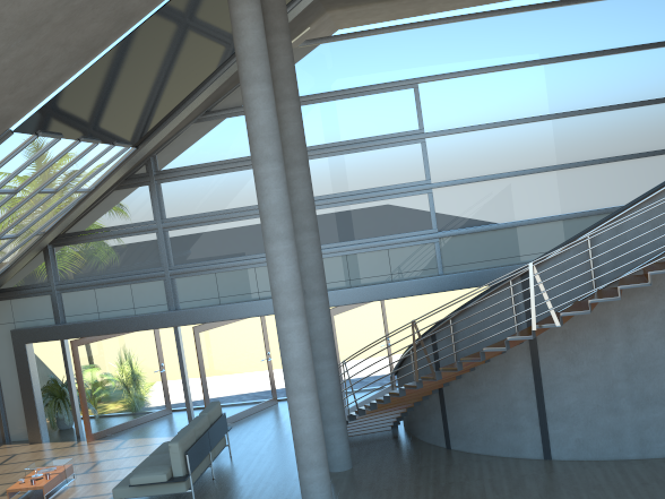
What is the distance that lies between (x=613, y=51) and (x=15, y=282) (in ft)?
39.3

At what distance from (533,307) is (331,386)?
3.53 meters

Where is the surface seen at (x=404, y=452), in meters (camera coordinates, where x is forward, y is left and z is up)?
(14.88, -1.07, -3.02)

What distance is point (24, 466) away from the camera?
1742 centimetres

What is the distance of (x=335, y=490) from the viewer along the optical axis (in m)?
13.4

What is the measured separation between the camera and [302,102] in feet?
59.1

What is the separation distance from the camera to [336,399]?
14245 millimetres

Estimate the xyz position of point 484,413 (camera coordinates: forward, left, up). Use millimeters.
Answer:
(14008, -2122, -2293)

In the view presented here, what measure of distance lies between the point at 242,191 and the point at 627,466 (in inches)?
339

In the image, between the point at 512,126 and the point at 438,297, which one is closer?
the point at 512,126

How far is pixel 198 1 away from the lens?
40.8ft

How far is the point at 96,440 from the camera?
1882cm

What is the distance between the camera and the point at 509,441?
13767mm

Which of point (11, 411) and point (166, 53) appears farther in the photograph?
point (11, 411)

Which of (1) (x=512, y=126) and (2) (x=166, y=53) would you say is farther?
(1) (x=512, y=126)

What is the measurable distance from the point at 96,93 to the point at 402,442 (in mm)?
6946

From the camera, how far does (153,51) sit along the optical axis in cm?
1299

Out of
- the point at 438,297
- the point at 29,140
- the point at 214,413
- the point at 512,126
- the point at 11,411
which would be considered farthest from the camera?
the point at 438,297

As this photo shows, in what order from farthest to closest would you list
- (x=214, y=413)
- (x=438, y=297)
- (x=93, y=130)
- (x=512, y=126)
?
(x=438, y=297) → (x=512, y=126) → (x=214, y=413) → (x=93, y=130)

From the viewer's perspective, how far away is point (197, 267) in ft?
60.5

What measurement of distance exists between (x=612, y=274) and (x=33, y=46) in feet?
24.5

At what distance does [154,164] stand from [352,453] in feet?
22.1

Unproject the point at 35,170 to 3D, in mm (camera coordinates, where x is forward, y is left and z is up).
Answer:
(14186, 4224, 1126)
